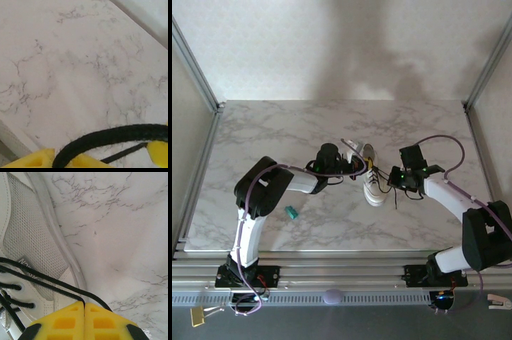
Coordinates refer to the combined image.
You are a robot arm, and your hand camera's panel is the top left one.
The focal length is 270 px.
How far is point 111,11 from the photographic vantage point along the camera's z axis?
47.4cm

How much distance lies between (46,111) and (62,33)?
132 millimetres

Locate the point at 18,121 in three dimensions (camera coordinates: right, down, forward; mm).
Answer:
(-52, 30, 205)

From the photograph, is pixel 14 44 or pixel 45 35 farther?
pixel 45 35

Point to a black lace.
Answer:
(162, 136)

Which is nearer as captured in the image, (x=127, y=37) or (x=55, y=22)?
(x=55, y=22)

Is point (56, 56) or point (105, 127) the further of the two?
point (56, 56)

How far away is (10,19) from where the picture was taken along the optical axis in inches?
11.15

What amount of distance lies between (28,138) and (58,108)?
0.050 metres

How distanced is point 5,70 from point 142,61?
0.245 m

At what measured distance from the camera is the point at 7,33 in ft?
0.869

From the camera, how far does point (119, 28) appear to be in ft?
1.475

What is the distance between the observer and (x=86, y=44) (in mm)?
348

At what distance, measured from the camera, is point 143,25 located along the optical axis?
0.563 meters

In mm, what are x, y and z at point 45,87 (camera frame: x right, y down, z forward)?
(-37, 3, 250)

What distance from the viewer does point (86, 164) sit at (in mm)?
80

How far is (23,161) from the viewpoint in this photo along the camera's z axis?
80 mm

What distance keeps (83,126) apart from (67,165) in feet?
0.563
